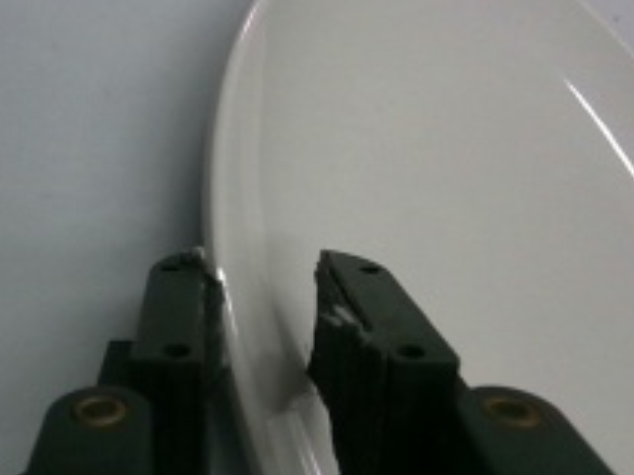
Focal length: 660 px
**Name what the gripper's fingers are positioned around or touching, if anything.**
The rim of a white plate

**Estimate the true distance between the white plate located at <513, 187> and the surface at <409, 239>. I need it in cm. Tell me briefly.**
Close to 4.9 cm.

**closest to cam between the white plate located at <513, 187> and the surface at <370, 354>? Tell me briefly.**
Looks like the surface at <370, 354>.

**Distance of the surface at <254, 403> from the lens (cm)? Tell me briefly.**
Roughly 9.0 cm.

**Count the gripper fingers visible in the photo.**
There are two gripper fingers.

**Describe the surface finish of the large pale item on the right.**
Smooth and glossy

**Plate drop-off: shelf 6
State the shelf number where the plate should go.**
The plate should go on shelf 6.

